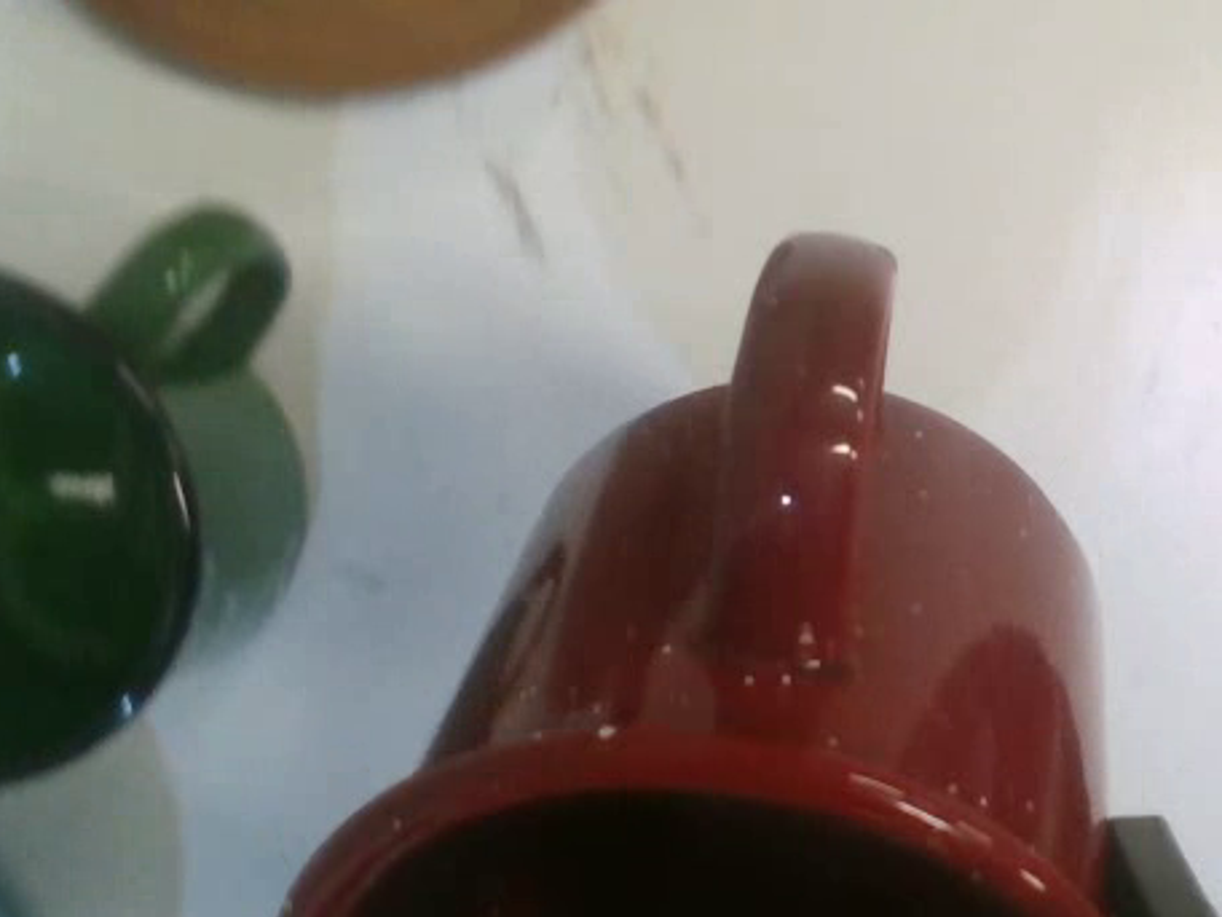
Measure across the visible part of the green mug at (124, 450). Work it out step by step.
Actual span ≈ 7.6 cm
Endpoints: (124, 258), (124, 722)
Span in the image = 722 - 258 = 464 px
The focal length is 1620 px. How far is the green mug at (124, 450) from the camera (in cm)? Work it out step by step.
Depth = focal length × actual span / span in the image = 1620 × 7.6 / 464 = 26.5 cm
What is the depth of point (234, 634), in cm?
31.6
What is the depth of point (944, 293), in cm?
31.9
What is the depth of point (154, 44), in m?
0.310
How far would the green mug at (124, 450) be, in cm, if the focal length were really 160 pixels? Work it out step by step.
Depth = focal length × actual span / span in the image = 160 × 7.6 / 464 = 2.6 cm
